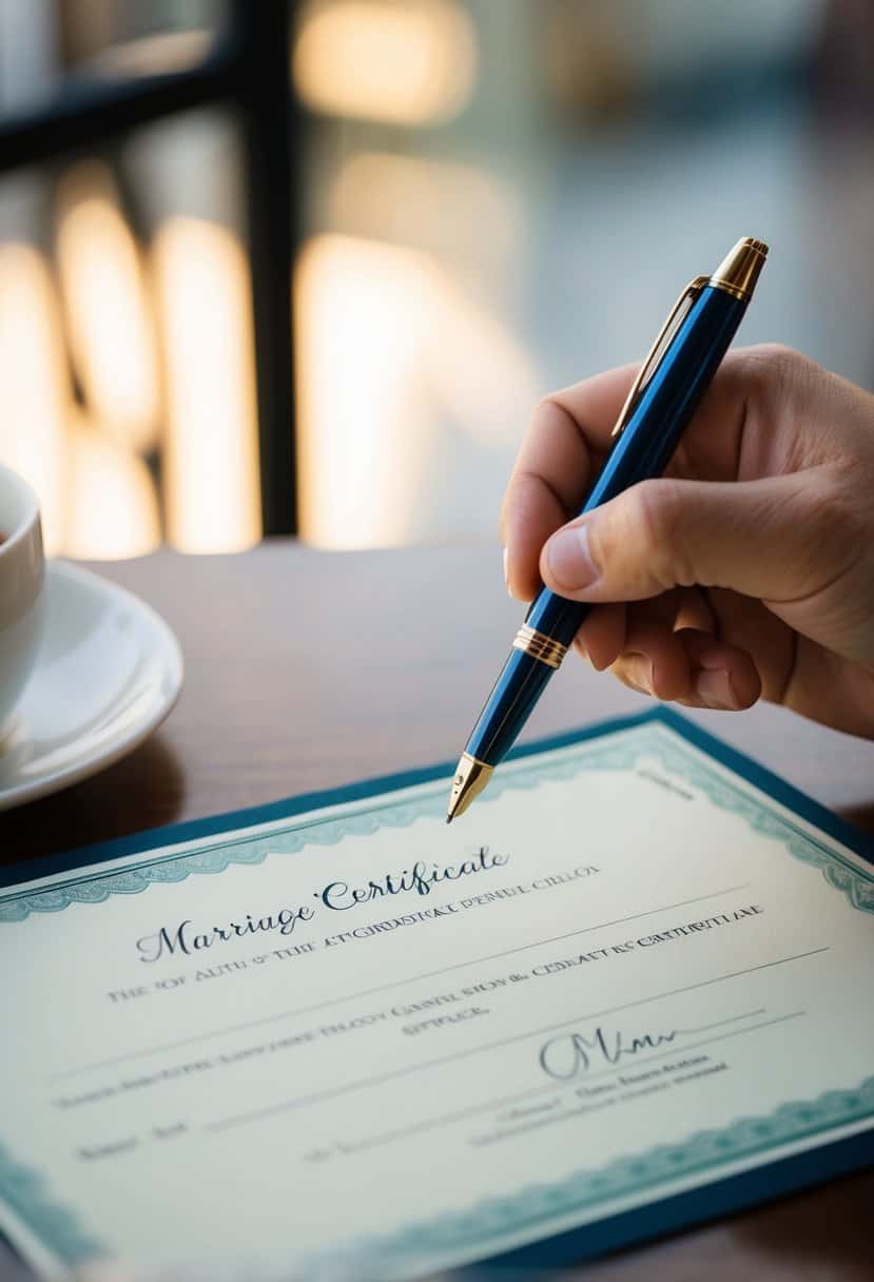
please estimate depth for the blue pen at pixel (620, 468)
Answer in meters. Somewhere near 0.414 m.
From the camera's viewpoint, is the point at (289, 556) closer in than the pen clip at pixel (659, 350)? No
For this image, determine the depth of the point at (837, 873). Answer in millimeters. Its depth is about 388 mm.
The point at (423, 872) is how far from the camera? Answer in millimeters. I'd estimate 387 mm.
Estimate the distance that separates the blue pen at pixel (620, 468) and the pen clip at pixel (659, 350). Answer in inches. My estimate is 1.3 in.
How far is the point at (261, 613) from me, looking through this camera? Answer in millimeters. Roughly 510 mm from the viewpoint.
